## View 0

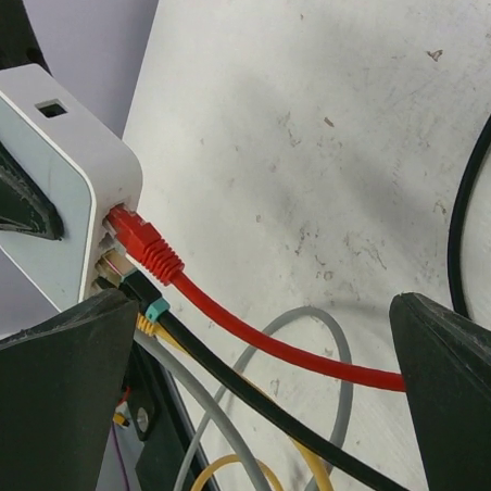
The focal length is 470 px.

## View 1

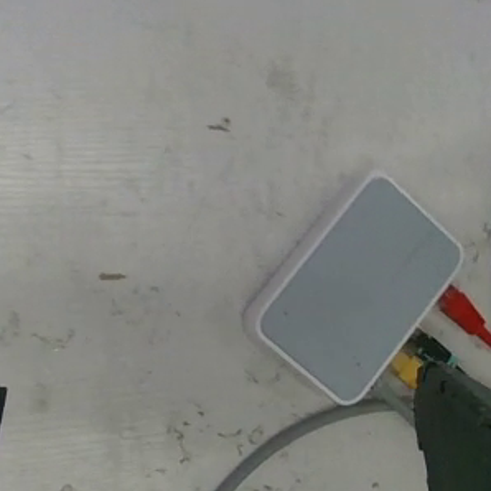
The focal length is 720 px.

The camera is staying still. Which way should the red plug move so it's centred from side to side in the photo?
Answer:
Left.
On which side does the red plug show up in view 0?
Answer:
Left.
